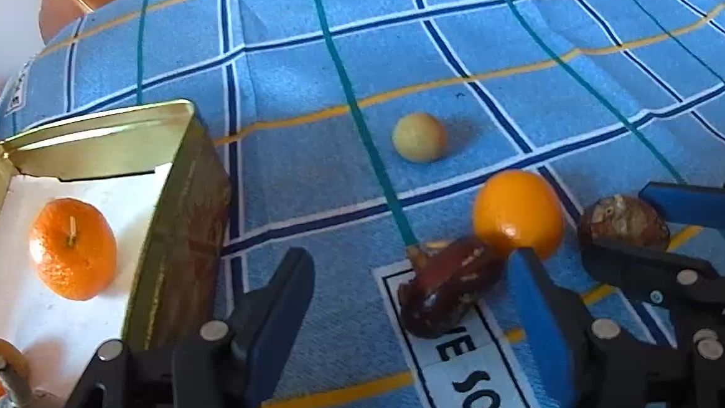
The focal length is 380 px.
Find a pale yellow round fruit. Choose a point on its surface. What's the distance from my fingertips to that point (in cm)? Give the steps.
Where the fingertips would meet: pixel (410, 257), depth: about 13.1 cm
Pale yellow round fruit: pixel (419, 137), depth: about 18.7 cm
Ahead = object depth - fingertip depth = 18.7 - 13.1 = 5.6 cm
Right of the fingertips: about 0.5 cm
Down from the fingertips: about -4.5 cm
Total distance = sqrt(ahead^2 + right^2 + down^2) = sqrt(5.6^2 + 0.5^2 + (-4.5)^2) = 7.2 cm
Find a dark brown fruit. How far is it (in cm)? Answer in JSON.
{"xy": [450, 287], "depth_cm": 11.3}
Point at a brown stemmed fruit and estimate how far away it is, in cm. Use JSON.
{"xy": [625, 223], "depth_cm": 13.3}
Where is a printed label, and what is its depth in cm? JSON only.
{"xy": [478, 368], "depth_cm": 12.0}
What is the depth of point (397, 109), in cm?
22.4
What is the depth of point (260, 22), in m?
0.27
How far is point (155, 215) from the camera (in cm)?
10.7
